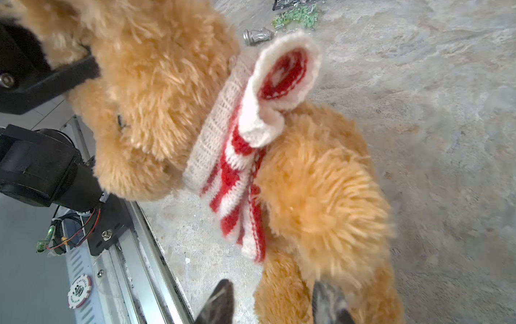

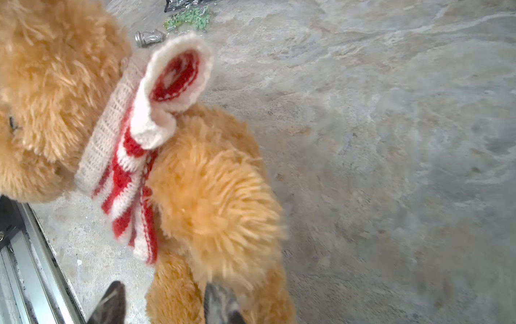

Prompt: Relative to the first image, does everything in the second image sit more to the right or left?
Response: Left.

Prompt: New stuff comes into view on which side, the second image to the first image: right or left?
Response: Left.

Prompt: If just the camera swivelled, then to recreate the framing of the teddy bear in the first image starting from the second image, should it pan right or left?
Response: Left.

